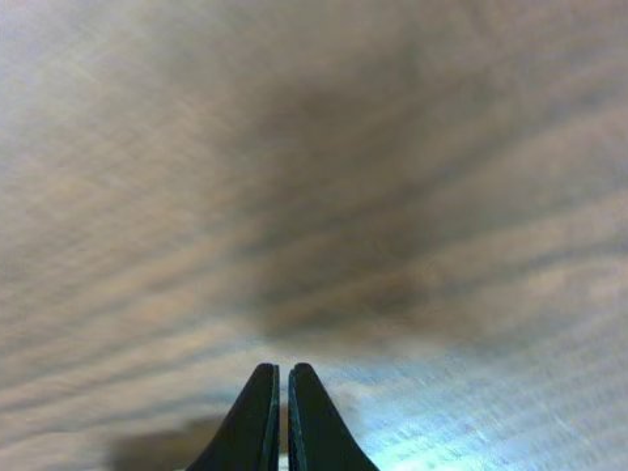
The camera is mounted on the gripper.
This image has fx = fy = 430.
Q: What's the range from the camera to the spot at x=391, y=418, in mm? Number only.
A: 135
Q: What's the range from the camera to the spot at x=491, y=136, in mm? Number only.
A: 136
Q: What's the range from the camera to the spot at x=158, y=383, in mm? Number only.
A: 147
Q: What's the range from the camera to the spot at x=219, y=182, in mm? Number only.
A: 149
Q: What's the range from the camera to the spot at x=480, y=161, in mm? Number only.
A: 136
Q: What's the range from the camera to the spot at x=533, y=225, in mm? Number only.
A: 133
